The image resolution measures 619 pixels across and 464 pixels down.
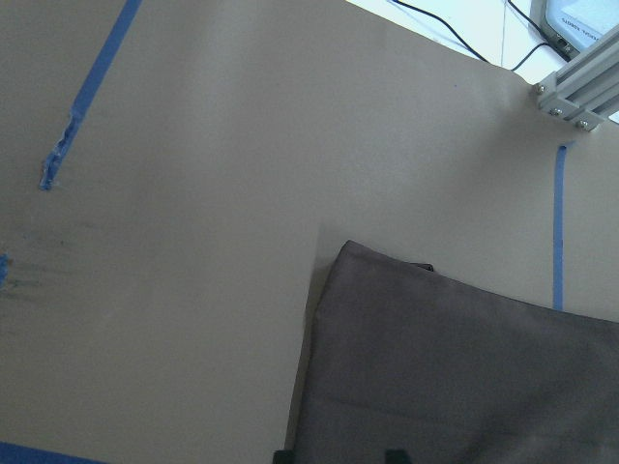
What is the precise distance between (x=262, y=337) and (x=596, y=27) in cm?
69.0

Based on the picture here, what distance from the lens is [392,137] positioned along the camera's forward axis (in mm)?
381

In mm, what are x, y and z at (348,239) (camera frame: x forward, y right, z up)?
(339, 29, -3)

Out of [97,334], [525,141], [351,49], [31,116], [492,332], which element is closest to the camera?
[97,334]

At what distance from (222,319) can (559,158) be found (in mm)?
357

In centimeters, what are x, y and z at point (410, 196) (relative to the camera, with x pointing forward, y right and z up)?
(36.9, 8.2, 3.1)

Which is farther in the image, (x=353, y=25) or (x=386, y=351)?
(x=353, y=25)

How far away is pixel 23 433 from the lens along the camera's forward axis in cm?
24.1

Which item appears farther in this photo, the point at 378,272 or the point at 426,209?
the point at 426,209

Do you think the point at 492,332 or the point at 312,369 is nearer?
the point at 312,369

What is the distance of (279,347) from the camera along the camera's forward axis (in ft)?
0.98

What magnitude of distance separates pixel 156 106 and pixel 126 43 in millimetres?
56

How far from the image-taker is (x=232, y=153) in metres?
0.33

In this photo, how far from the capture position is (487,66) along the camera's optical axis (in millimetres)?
443

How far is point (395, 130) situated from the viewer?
0.38 m

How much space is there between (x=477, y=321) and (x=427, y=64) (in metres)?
0.24

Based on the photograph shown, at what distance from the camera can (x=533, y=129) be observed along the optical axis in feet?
1.44

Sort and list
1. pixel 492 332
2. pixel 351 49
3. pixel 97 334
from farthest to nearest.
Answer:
pixel 351 49 → pixel 492 332 → pixel 97 334

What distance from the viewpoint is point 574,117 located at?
0.44 metres

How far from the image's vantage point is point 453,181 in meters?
0.39

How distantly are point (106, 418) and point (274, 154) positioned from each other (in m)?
0.21

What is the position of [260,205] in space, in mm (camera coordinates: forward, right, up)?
(325, -36, 21)

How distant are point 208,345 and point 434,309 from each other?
169 mm
